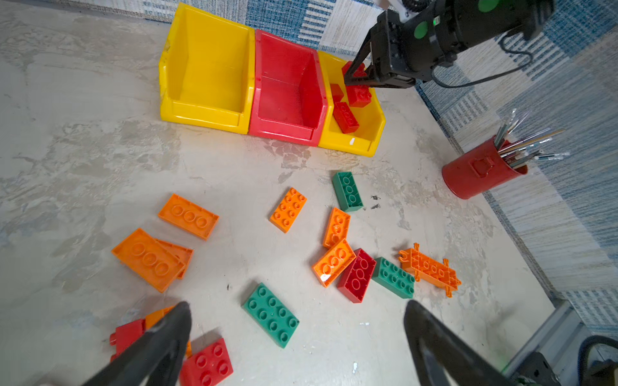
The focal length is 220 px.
- Which side border of the image, right or left, has less space between it and the orange brick seen at (181,212)?
- left
- Which way should the camera turn, right or left, for the orange brick seen at (181,212) to still be visible after whatever is at the centre of the current view has left the frame?
- left
- Suppose the photo is turned upside down. Does the green brick seen at (265,307) end up nearer the top than the green lego seen at (351,203)?
- yes
